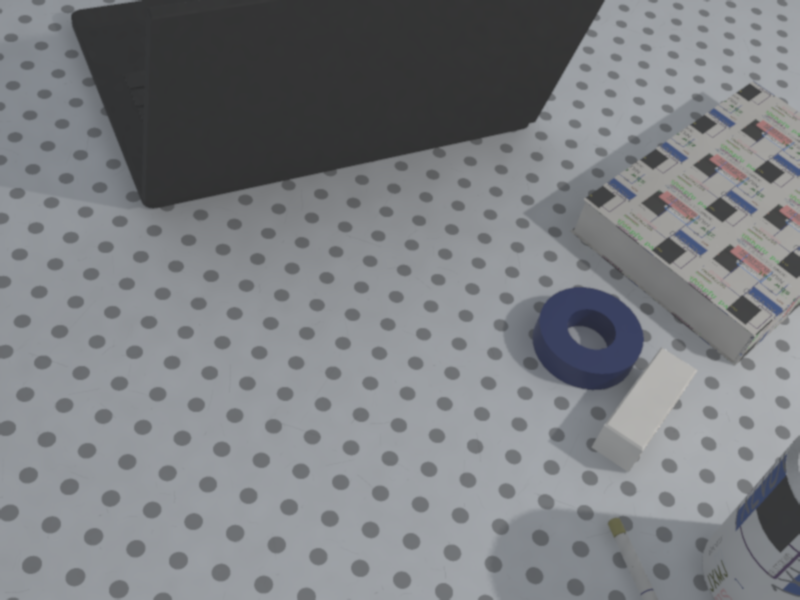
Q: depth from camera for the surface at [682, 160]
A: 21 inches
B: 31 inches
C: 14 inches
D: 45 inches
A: B
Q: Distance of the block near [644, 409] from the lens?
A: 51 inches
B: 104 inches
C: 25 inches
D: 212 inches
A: C
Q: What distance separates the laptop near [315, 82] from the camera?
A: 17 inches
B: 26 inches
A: B
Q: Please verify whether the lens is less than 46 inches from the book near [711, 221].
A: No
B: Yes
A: B
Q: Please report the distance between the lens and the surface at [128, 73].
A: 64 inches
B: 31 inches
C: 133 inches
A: B
